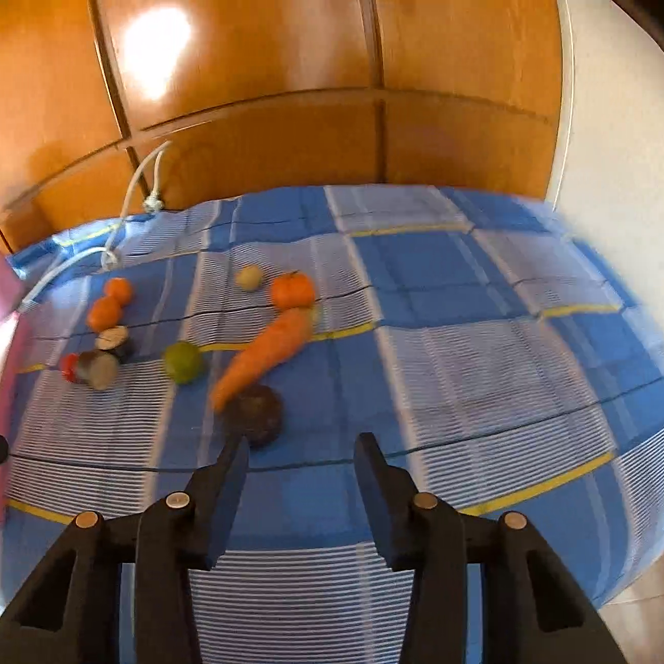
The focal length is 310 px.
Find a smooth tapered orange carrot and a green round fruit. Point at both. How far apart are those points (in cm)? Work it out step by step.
Smooth tapered orange carrot: at (288, 333), depth ≈ 22.8 cm
Green round fruit: at (183, 360), depth ≈ 22.3 cm
Offset across the image ≈ 8.1 cm
Depth offset = 22.8 - 22.3 = 0.5 cm
Distance = √(offset across the image² + depth offset²) = √(8.1² + 0.5²) = 8.1 cm
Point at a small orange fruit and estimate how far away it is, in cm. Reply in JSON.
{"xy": [103, 314], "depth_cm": 27.6}
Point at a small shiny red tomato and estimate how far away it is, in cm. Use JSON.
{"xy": [70, 360], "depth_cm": 24.2}
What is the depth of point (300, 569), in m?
0.141
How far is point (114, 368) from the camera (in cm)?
24.6
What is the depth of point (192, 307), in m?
0.298
